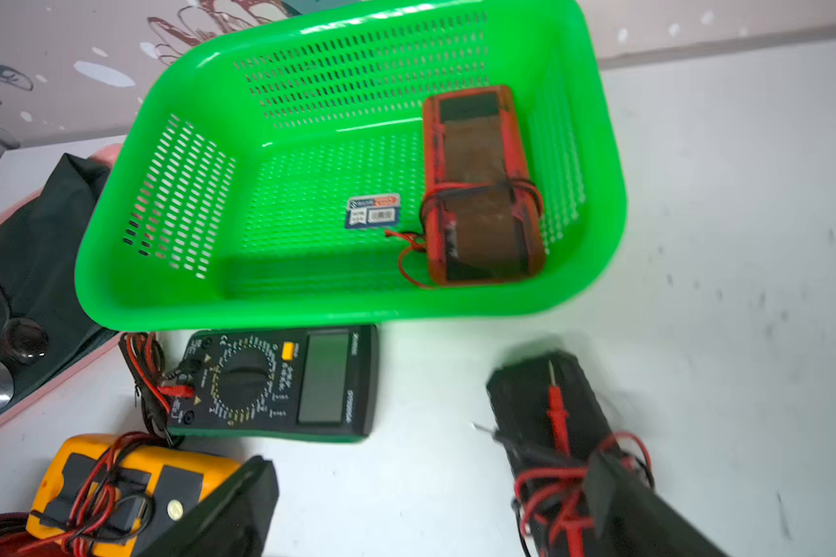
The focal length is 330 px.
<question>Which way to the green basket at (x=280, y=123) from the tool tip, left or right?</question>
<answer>left</answer>
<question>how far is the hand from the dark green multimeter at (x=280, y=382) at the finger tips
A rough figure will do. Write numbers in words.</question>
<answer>twenty centimetres</answer>
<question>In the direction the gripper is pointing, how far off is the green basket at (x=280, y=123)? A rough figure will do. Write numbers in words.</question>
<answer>thirty-three centimetres</answer>
